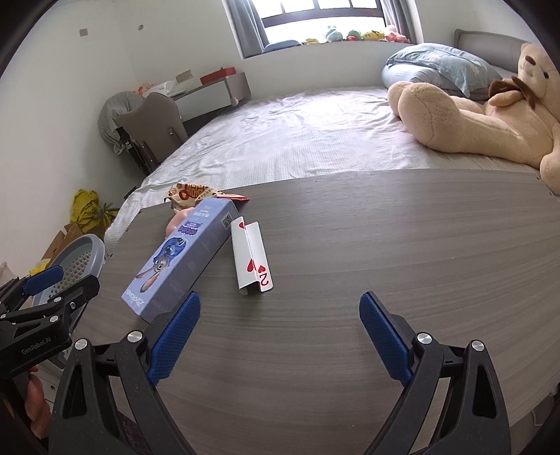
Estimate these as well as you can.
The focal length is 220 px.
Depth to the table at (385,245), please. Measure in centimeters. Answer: 17.1 cm
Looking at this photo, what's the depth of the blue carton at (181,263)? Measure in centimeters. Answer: 17.6 cm
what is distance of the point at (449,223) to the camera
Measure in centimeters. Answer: 16.5 cm
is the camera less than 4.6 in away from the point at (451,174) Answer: no
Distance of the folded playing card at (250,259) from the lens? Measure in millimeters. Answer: 176 mm
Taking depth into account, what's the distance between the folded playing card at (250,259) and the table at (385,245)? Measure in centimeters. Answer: 11.7 cm
